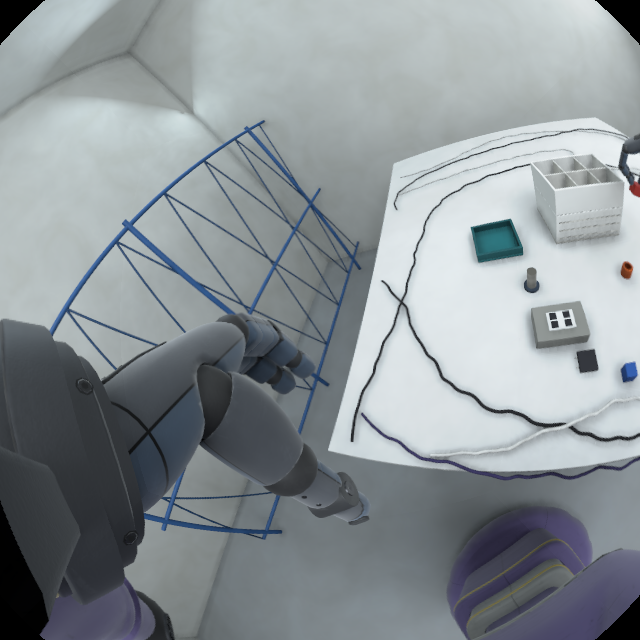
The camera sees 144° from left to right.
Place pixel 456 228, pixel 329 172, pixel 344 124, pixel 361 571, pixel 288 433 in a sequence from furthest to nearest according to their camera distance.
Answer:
pixel 329 172
pixel 344 124
pixel 361 571
pixel 456 228
pixel 288 433

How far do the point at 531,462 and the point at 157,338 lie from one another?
1.56 m

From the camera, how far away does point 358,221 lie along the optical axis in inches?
78.38

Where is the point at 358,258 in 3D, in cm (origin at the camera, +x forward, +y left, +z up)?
(224.6, -35.0, 55.8)

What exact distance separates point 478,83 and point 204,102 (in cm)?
187.8

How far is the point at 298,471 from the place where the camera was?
2.92 inches

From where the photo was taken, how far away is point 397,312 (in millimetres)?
638

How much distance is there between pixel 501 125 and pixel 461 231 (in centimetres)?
117.3

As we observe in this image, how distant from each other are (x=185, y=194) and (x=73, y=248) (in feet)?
2.66

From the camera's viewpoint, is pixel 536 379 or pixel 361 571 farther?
pixel 361 571

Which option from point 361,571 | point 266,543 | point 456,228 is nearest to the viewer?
point 456,228

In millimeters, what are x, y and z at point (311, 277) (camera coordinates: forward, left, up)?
(2296, 77, 387)

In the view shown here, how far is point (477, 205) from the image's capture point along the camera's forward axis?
678 mm

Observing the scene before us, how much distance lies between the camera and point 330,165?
5.317ft

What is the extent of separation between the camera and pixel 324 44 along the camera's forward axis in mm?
854

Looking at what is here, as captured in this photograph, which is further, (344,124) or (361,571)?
(344,124)

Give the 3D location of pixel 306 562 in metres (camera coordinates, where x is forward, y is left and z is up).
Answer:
(0.917, 0.072, -1.293)

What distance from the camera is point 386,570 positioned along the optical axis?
2.356 feet

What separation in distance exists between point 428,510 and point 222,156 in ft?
8.48

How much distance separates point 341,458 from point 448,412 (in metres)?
1.01

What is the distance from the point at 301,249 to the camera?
7.326 ft

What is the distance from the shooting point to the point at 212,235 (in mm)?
1538

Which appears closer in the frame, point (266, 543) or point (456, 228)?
point (456, 228)
